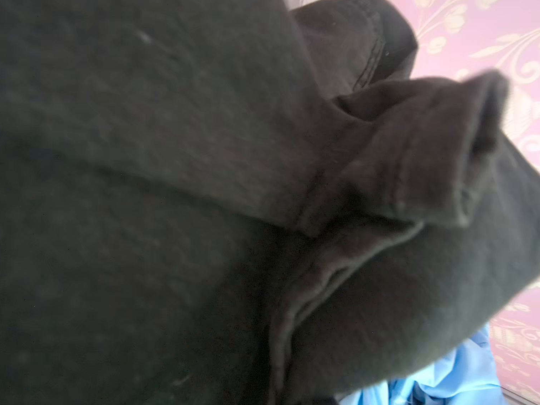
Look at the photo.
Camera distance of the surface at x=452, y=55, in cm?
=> It's roughly 28.0 centimeters from the lens.
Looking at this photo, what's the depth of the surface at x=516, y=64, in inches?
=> The depth is 9.8 inches.
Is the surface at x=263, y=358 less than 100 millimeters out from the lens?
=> yes
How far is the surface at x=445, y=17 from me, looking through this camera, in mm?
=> Somewhere near 263 millimeters.
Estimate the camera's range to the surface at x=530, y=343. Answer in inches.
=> The camera is 19.6 inches from the surface at x=530, y=343.
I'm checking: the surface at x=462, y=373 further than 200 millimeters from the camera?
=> yes
